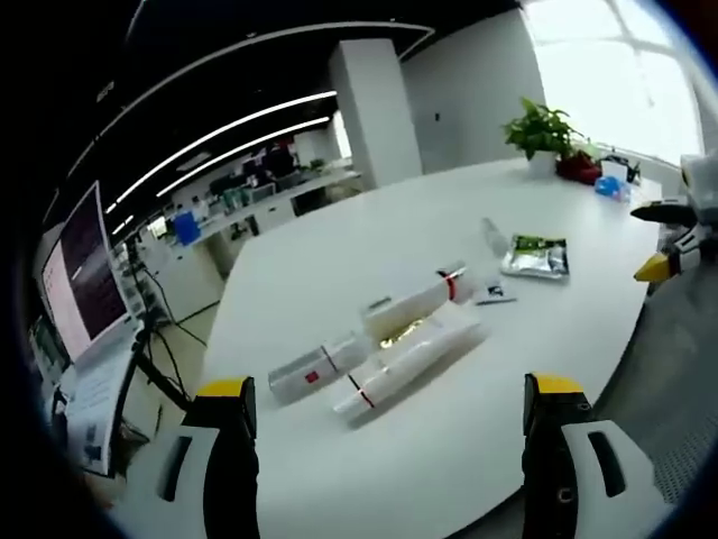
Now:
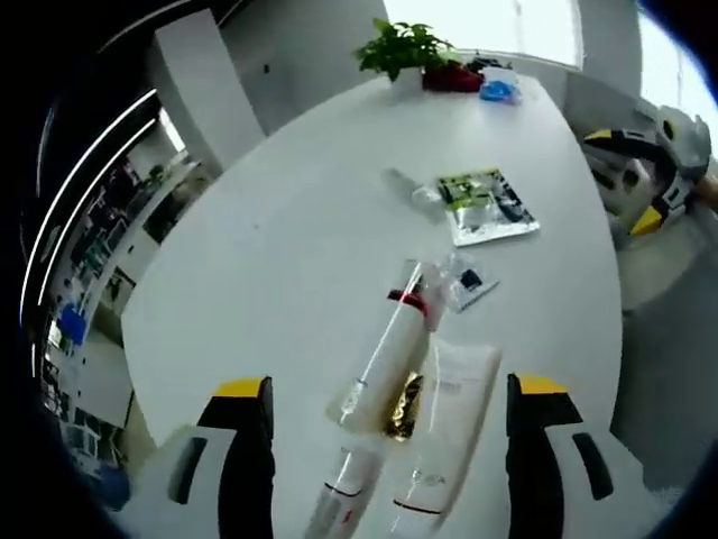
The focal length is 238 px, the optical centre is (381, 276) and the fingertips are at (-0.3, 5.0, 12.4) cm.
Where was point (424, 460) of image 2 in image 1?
[388, 354]
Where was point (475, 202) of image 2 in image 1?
[532, 253]
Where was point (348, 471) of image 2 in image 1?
[341, 349]
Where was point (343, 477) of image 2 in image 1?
[338, 352]
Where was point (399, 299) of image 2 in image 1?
[444, 277]
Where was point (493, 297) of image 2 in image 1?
[507, 305]
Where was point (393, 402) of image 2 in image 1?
[398, 326]
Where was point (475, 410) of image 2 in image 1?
[444, 345]
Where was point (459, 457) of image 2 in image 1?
[413, 370]
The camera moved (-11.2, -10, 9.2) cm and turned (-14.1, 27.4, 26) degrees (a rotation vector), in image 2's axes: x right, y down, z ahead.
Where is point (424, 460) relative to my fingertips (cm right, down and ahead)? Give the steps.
In image 1: (388, 354)
Lens distortion: too large to triangulate
Depth ≈ 13.7 cm
Right of the camera ≈ 3.2 cm
Down from the camera ≈ 13.8 cm
From the fingertips = (right, down, depth) - fingertips = (3.2, 13.8, 13.7) - (-0.3, 5.0, 12.4) = (3.5, 8.8, 1.3) cm
Between the fingers? no
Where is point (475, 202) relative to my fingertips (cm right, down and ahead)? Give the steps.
In image 1: (532, 253)
Lens distortion: too large to triangulate
Depth ≈ 30.2 cm
Right of the camera ≈ 13.0 cm
Down from the camera ≈ -10.3 cm
From the fingertips = (right, down, depth) - fingertips = (13.0, -10.3, 30.2) - (-0.3, 5.0, 12.4) = (13.3, -15.3, 17.8) cm
Between the fingers? no
